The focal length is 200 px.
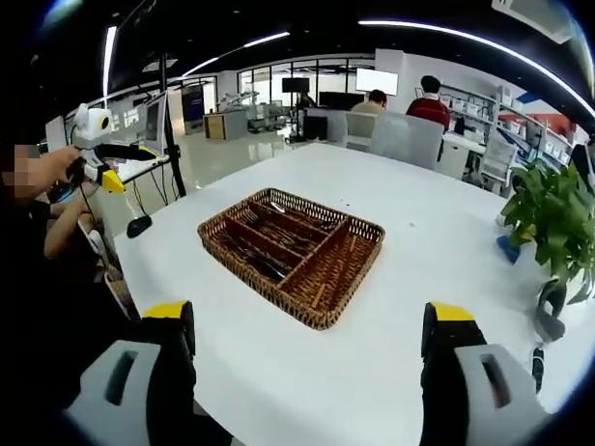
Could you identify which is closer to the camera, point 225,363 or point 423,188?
point 225,363

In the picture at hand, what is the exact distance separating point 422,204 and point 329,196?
0.328 m

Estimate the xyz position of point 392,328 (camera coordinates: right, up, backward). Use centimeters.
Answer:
(15.7, -18.0, -28.3)

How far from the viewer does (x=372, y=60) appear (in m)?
4.170

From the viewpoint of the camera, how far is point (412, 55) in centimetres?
329.0

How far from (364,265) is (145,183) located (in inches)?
155.39

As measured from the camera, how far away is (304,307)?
27.6cm

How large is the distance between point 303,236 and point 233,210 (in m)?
0.195

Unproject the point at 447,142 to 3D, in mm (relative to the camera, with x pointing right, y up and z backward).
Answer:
(1953, 1041, -1976)

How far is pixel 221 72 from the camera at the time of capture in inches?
206.56

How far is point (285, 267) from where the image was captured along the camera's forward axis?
395mm

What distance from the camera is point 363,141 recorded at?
197.0 centimetres

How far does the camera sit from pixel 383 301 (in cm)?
32.9

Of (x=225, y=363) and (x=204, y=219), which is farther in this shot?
(x=204, y=219)

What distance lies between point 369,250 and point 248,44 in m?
5.613

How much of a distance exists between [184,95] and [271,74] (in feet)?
9.614

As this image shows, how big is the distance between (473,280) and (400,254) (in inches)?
8.15

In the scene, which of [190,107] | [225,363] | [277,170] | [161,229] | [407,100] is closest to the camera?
[225,363]

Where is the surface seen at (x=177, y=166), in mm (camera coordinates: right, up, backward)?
(-547, 249, -783)

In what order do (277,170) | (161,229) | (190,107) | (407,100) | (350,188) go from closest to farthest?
1. (161,229)
2. (350,188)
3. (277,170)
4. (407,100)
5. (190,107)

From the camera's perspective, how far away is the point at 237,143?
4.563m

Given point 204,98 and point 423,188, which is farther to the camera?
point 204,98

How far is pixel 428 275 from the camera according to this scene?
0.364 m
